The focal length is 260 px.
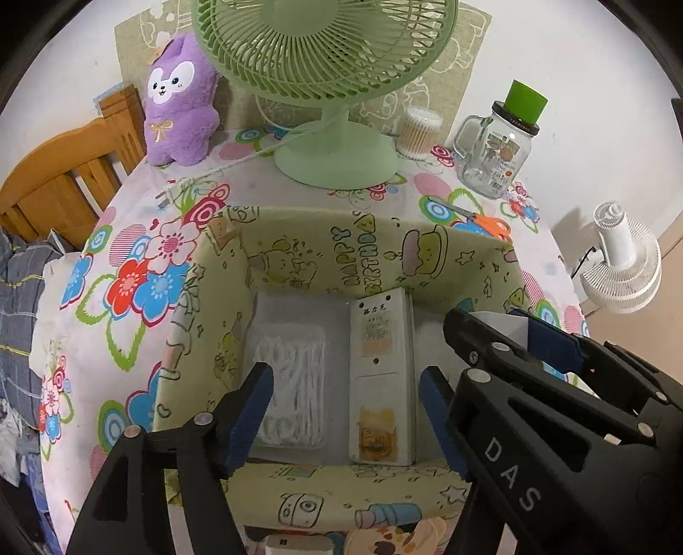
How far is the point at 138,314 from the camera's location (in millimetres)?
198

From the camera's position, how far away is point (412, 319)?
7.42 inches

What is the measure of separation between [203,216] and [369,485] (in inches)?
11.76

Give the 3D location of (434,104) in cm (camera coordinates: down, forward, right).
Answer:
(-32.4, 33.2, 15.0)

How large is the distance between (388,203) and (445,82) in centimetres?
25.9

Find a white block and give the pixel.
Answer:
(500, 322)

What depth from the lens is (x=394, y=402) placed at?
6.27 inches

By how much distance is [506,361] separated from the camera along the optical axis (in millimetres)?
73

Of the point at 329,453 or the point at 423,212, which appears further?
the point at 423,212

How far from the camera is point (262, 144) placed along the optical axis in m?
0.336

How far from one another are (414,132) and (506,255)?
10.51 inches

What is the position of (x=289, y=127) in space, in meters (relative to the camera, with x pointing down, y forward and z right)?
(-0.284, 0.362, -0.092)

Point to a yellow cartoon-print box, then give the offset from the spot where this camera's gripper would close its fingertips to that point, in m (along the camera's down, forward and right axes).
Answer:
[299, 256], offset (-0.062, 0.038, -0.029)

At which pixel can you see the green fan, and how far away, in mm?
(329, 86), 166 mm

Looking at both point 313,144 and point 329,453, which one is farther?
point 313,144

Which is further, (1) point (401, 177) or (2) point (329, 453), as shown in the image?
(1) point (401, 177)

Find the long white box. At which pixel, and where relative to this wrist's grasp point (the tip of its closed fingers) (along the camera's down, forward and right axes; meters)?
(382, 384), offset (0.022, 0.035, 0.025)

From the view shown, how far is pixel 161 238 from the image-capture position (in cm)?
24.0

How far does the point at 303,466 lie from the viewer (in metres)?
0.139

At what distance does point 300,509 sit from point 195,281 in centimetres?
11.4

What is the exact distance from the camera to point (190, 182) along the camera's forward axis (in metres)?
0.281
